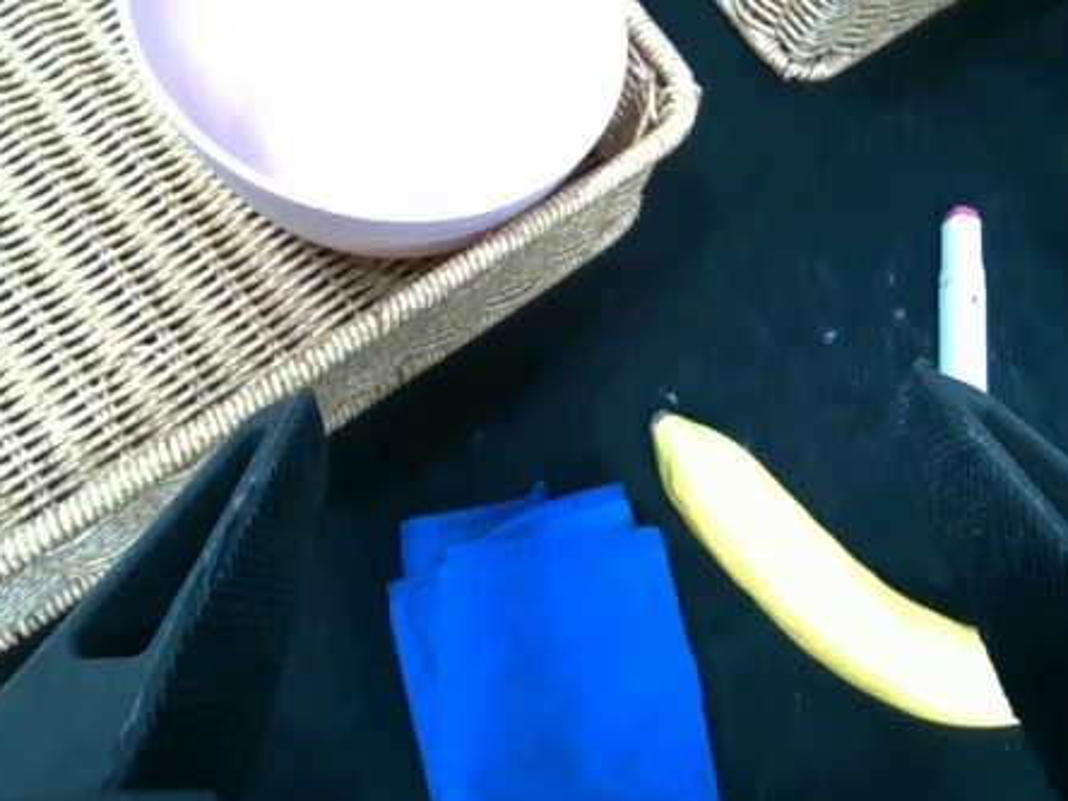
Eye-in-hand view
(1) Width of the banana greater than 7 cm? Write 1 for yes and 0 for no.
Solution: 0
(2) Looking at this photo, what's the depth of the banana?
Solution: ~26.6 cm
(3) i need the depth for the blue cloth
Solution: ~23.3 cm
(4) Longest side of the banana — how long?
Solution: ~15.1 cm
